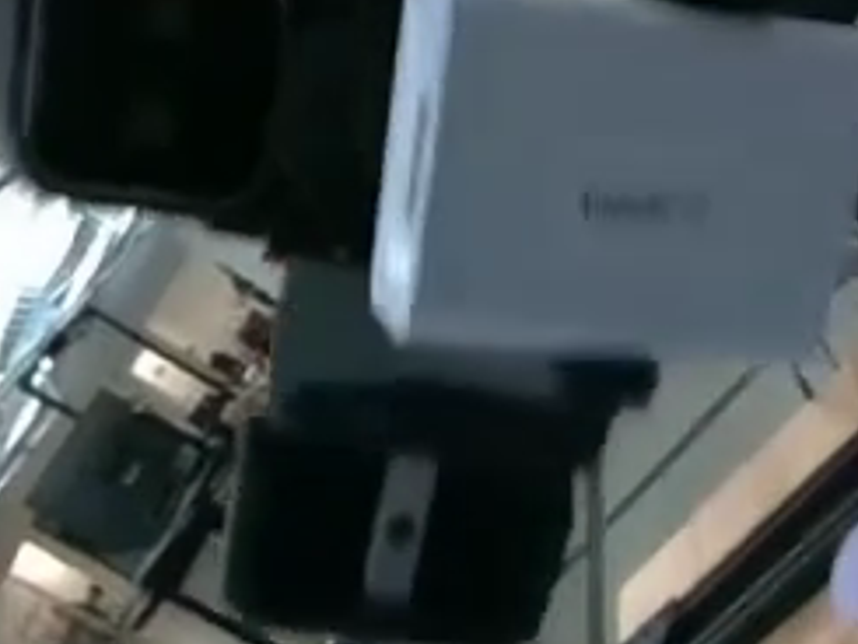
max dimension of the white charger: 0.050m.
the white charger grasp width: 0.035m.
